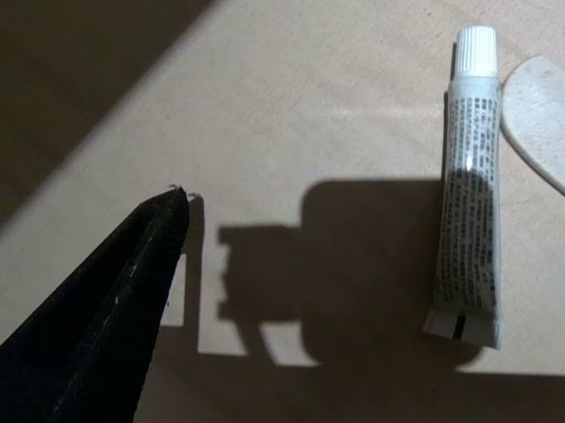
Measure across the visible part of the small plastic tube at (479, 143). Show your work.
Real span ~ 7.2 cm
Edges: (461, 341), (490, 27)
Span in pixels = sqrt((490 - 461)**2 + (341 - 27)**2) = 315 px
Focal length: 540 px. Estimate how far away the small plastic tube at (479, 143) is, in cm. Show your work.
Distance = focal length * real span / span in pixels = 540 * 7.2 / 315 = 12.3 cm
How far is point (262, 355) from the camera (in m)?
0.13
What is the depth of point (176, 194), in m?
0.11
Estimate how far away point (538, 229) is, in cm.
12.5
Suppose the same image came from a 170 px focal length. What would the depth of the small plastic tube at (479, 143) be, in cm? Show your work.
Distance = focal length * real span / span in pixels = 170 * 7.2 / 315 = 3.9 cm
